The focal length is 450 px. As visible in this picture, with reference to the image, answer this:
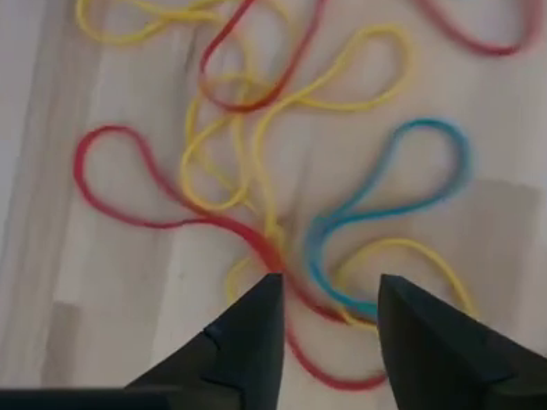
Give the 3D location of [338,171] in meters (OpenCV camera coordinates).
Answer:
(0.025, -0.013, 0.172)

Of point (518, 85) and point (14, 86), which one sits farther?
point (14, 86)

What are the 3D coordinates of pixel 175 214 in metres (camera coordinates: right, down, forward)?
(-0.038, 0.004, 0.179)

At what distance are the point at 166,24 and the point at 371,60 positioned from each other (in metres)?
0.08

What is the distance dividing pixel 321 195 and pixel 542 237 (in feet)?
0.27

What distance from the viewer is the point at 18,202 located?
18.6 cm

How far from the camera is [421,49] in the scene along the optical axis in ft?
0.56

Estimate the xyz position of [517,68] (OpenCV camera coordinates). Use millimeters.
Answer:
(91, -51, 165)

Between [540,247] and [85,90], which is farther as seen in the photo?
[85,90]

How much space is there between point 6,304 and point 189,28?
132 millimetres

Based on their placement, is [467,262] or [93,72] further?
[93,72]

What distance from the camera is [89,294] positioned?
182mm

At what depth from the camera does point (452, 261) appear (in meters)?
0.17

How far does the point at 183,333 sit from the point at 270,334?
108 mm

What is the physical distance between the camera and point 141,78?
18.2 cm

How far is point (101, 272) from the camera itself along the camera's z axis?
0.595 feet

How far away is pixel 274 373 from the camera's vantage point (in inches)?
3.36

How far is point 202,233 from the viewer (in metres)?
0.18

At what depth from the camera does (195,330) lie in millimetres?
176

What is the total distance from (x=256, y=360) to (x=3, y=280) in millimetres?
160
